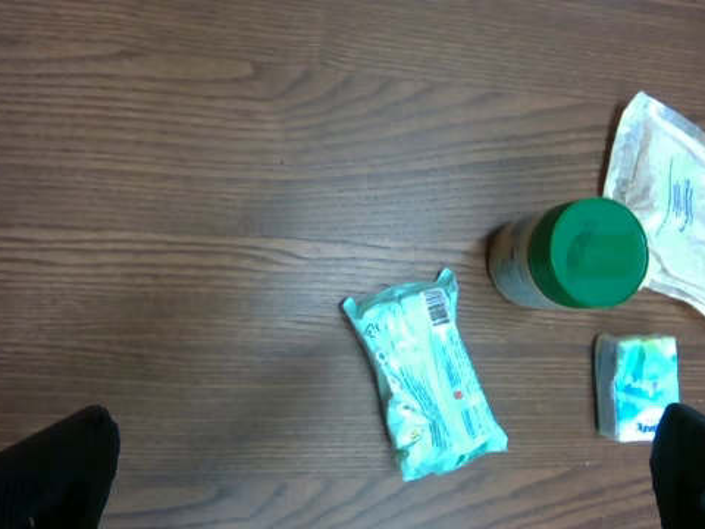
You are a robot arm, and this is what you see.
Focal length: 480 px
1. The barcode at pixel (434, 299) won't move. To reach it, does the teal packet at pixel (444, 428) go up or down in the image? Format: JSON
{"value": "up"}
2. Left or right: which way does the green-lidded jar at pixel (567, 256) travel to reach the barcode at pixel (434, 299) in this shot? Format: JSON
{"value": "left"}
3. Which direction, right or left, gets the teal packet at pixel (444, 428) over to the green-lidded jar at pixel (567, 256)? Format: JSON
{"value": "right"}
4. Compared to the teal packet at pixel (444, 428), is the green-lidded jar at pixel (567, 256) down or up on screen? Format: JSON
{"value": "up"}
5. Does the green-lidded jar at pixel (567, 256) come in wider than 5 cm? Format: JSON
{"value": true}
